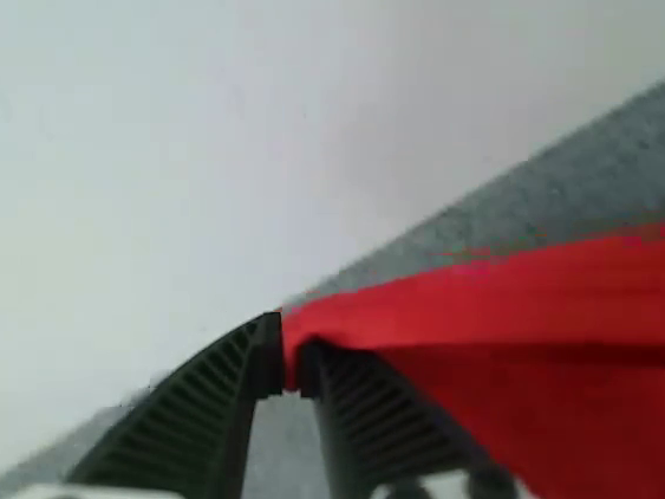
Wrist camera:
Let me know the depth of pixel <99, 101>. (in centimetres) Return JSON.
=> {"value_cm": 24.1}
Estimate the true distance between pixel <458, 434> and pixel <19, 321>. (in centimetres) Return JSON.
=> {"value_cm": 31.1}
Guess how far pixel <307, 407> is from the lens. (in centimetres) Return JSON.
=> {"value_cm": 31.3}
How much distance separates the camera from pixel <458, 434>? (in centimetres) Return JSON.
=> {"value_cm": 9.2}
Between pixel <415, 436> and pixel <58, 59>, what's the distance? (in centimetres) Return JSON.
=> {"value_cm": 21.7}
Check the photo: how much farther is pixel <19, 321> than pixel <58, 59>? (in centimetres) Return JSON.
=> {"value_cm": 9.6}
